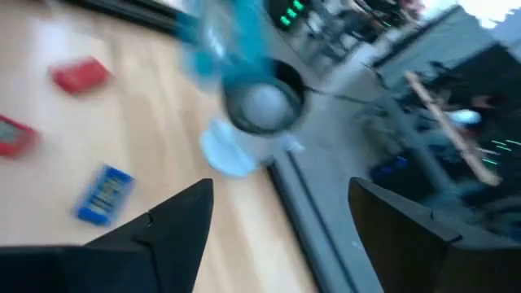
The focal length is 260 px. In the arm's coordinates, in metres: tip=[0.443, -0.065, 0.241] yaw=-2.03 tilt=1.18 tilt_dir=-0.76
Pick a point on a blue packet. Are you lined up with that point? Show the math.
Blue packet: pixel (104, 194)
Spot straight below the gripper: below the picture
Error right in the picture ≈ -0.052 m
Error up in the picture ≈ 0.094 m
Picture right, in the arm's axes = (cos(yaw), sin(yaw)) = (cos(-2.03), sin(-2.03)) = (-0.443, -0.896)
Picture up, in the arm's axes = (-sin(yaw), cos(yaw)) = (0.896, -0.443)
Move = error right * picture right + error up * picture up = -0.052 * (-0.443, -0.896) + 0.094 * (0.896, -0.443) = (0.107, 0.005) m
Goal = tip + move = (0.443, -0.065) + (0.107, 0.005) = (0.550, -0.060) m
Distance to move = sqrt(0.107^2 + 0.005^2) = 0.107 m
Lined up (within 0.02 m)? 0.107 >= 0.02, so no
